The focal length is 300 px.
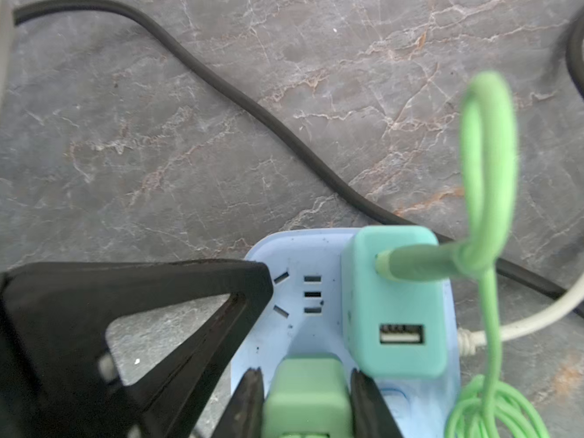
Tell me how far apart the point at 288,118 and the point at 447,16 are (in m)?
0.11

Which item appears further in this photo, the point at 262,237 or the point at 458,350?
the point at 262,237

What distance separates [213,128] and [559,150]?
0.20 meters

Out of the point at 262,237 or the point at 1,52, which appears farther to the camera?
the point at 262,237

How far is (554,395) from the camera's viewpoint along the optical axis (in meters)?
0.14

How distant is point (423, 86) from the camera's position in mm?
171

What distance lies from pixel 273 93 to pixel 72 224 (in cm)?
14.3

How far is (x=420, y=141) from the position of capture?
166mm

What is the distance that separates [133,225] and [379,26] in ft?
0.61

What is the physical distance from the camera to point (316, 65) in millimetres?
181

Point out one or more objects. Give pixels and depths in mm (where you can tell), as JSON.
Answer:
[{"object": "green plug", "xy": [306, 406], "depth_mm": 74}, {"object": "teal USB charger", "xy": [395, 310], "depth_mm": 83}, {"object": "light blue power strip", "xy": [305, 338], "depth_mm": 129}, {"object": "bright green cable", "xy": [487, 161]}]

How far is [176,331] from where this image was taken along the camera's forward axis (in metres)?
0.17

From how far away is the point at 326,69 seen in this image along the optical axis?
18.0 centimetres

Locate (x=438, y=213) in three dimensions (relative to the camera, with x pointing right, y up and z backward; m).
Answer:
(0.081, 0.003, -0.159)

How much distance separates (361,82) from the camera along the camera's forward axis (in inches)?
6.93

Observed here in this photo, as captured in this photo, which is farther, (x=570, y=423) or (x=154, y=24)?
(x=154, y=24)

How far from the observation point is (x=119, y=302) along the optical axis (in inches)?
3.16

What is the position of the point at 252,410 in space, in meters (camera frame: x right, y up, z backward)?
(-0.010, -0.045, -0.076)
